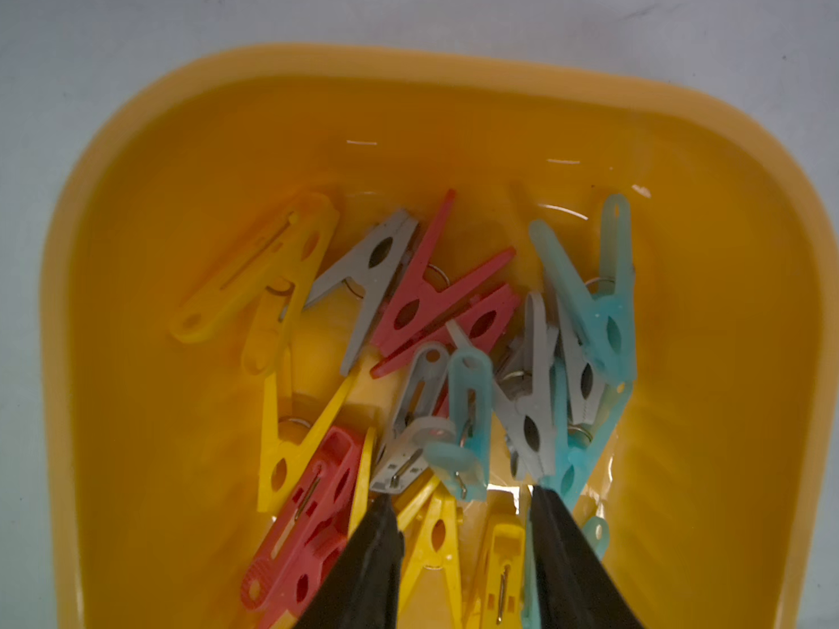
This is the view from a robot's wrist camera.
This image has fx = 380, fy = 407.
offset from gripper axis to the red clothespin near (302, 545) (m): left 0.048, down 0.037
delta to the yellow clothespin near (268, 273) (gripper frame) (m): left 0.054, up 0.041, forward 0.041
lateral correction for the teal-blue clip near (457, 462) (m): right 0.002
